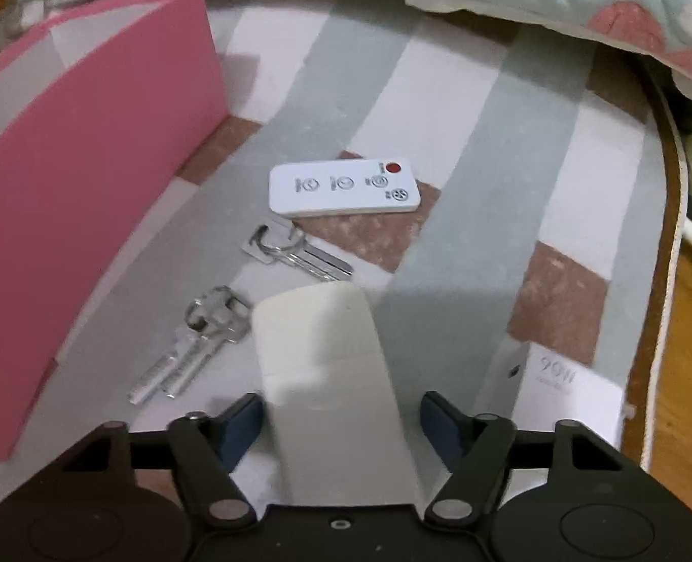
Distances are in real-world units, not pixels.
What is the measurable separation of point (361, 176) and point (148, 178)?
0.127 metres

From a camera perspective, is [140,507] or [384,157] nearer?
[140,507]

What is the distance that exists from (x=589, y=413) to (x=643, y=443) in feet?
0.230

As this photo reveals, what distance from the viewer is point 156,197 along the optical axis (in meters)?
0.214

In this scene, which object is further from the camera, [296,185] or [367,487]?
[296,185]

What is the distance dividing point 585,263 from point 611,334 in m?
0.045

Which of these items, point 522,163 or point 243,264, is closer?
point 243,264

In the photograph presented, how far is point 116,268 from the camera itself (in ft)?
0.625

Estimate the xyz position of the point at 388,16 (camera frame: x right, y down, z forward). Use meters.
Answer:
(0.033, -0.200, 0.234)

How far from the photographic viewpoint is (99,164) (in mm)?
158

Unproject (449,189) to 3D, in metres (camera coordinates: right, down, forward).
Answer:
(0.062, -0.056, 0.218)

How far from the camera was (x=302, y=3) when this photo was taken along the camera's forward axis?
0.237 metres

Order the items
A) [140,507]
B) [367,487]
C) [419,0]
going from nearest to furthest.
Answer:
1. [140,507]
2. [367,487]
3. [419,0]

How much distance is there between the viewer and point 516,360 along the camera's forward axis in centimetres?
15.7

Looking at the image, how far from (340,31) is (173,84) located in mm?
131

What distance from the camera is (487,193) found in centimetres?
21.5

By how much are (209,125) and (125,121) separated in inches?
3.09

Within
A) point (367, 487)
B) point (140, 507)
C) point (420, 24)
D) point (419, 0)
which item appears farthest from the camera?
point (420, 24)

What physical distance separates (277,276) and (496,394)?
12.1cm

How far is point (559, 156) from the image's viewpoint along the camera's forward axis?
0.214 metres

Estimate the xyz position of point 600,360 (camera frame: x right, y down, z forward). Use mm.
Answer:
(140, 40, 171)

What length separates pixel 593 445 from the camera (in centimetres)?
6.9

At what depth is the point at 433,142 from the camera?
23.0cm
